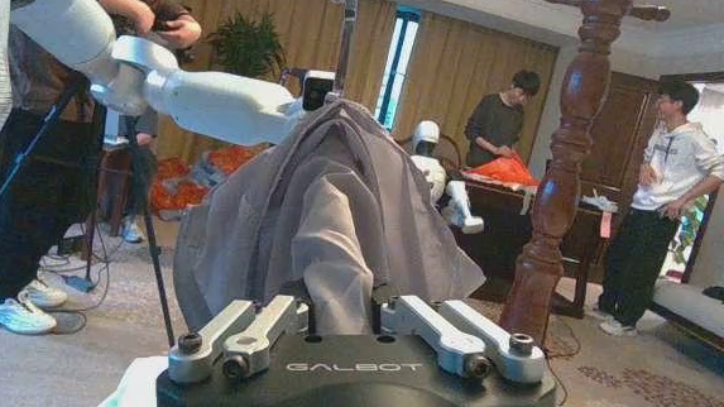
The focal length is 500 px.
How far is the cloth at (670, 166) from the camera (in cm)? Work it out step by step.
True size ≈ 41.7 cm
Edges: (654, 130), (683, 192)
Size in pixels = sqrt((683 - 654)^2 + (192 - 130)^2) = 68 px
Depth = focal length * true size / size in pixels = 500 * 41.7 / 68 = 306.6 cm
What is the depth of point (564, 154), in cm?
96.9
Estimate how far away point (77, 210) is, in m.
1.852
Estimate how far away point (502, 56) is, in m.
5.435
